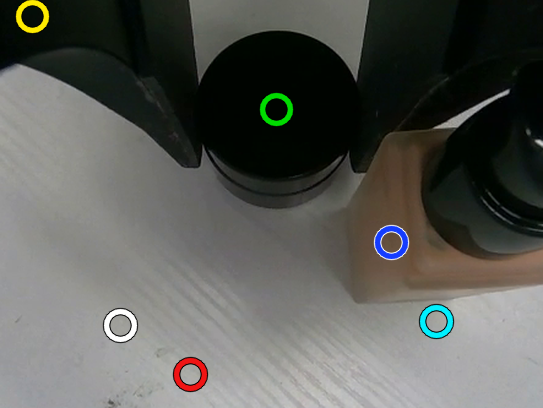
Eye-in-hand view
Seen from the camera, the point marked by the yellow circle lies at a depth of 3.1 cm.
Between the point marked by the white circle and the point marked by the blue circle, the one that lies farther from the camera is the point marked by the white circle.
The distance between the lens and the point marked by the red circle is 14.3 cm.
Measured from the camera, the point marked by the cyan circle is 14.5 cm away.
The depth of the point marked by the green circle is 12.5 cm.
